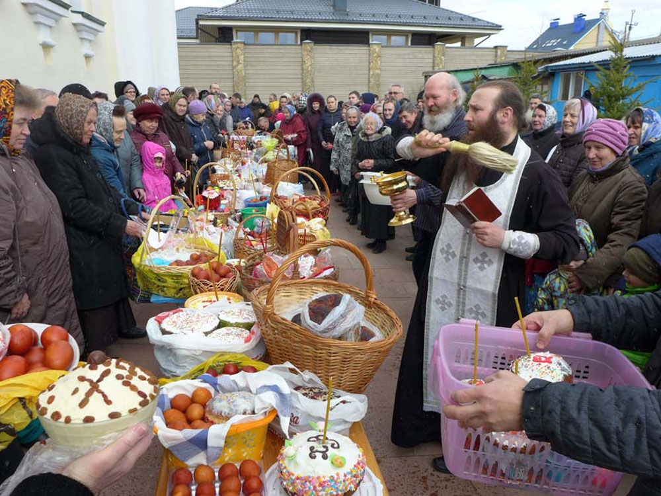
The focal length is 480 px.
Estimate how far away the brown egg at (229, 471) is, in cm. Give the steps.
Edges: (218, 471), (238, 471)
Real size ≈ 6.0 cm
Size in pixels = 238 − 218 = 20 px
Distance from the camera = focal length × real size / size in pixels = 480 × 6.0 / 20 = 144.0 cm
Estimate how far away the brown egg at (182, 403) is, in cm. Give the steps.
Edges: (170, 402), (191, 402)
Real size ≈ 6.8 cm
Size in pixels = 191 − 170 = 21 px
Distance from the camera = focal length × real size / size in pixels = 480 × 6.8 / 21 = 155.4 cm
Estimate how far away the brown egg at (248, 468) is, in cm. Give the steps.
Edges: (239, 469), (261, 469)
Real size ≈ 6.6 cm
Size in pixels = 261 − 239 = 22 px
Distance from the camera = focal length × real size / size in pixels = 480 × 6.6 / 22 = 144.0 cm
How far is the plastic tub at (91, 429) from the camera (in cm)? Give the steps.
Edges: (41, 423), (156, 406)
Real size ≈ 25.7 cm
Size in pixels = √((156 − 41)² + (423 − 406)²) = 116 px
Distance from the camera = focal length × real size / size in pixels = 480 × 25.7 / 116 = 106.3 cm
